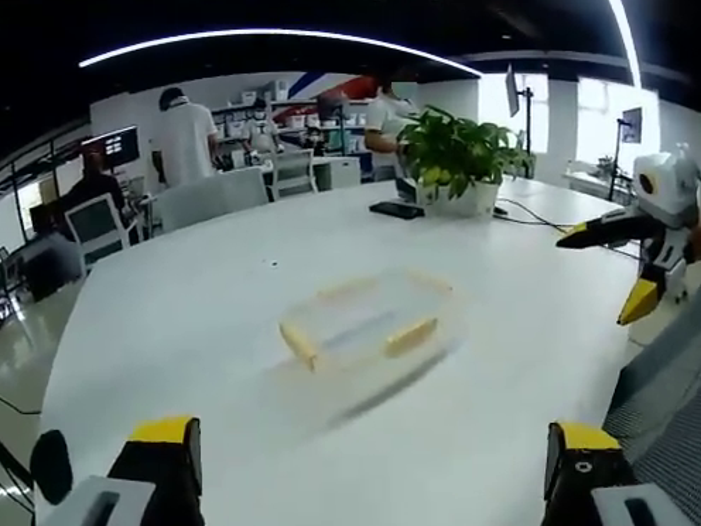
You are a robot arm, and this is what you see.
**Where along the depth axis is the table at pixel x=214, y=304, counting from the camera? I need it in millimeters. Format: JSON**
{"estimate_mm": 457}

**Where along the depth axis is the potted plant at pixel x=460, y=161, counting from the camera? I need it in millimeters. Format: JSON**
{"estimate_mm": 753}

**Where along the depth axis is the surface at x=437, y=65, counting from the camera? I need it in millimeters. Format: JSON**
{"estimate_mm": 5428}

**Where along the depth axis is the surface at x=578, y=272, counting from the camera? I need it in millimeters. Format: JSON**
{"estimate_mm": 482}

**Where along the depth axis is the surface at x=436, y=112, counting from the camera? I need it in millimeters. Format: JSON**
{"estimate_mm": 820}

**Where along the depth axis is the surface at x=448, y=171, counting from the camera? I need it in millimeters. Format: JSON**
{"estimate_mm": 748}

